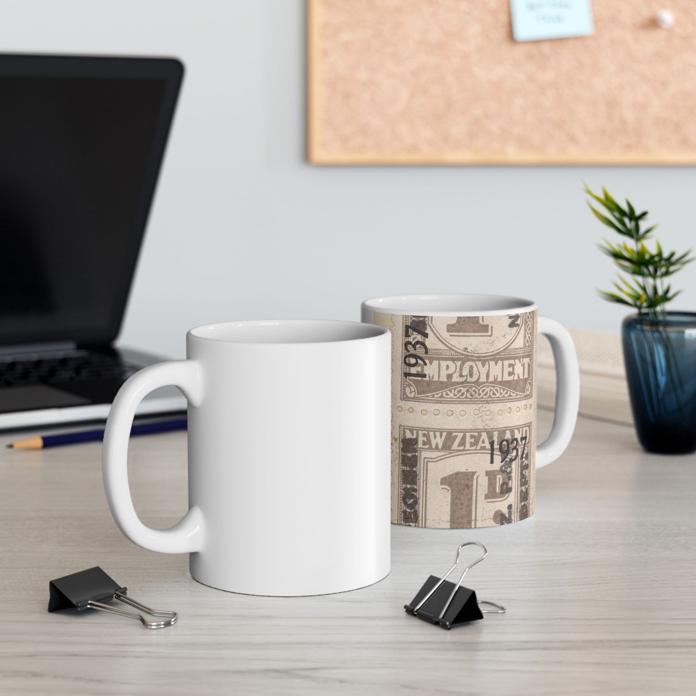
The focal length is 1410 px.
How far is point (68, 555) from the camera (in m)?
0.597
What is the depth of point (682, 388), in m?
0.771
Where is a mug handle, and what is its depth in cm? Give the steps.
Position in the image: (120, 457)
Edges: (148, 368), (149, 549)
Span in pixels = √((149 - 148)² + (549 - 368)²) = 181 px
Actual span ≈ 6.8 cm
Distance from the camera = focal length · actual span / span in pixels = 1410 · 6.8 / 181 = 53.0 cm
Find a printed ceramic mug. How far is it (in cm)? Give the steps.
Position in the image: (272, 456)
Edges: (266, 594), (278, 322)
Span in pixels = √((278 - 266)² + (594 - 322)²) = 272 px
Actual span ≈ 10.3 cm
Distance from the camera = focal length · actual span / span in pixels = 1410 · 10.3 / 272 = 53.4 cm
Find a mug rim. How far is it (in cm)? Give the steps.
Position in the image: (287, 323)
Edges: (186, 333), (388, 331)
Span in pixels = √((388 - 186)² + (333 - 331)²) = 202 px
Actual span ≈ 8.4 cm
Distance from the camera = focal length · actual span / span in pixels = 1410 · 8.4 / 202 = 58.6 cm
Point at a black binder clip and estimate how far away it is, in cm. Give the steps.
Position in the image: (99, 594)
Edges: (49, 583), (177, 617)
Span in pixels = √((177 - 49)² + (617 - 583)²) = 132 px
Actual span ≈ 5.0 cm
Distance from the camera = focal length · actual span / span in pixels = 1410 · 5.0 / 132 = 53.4 cm
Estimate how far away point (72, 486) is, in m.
0.703
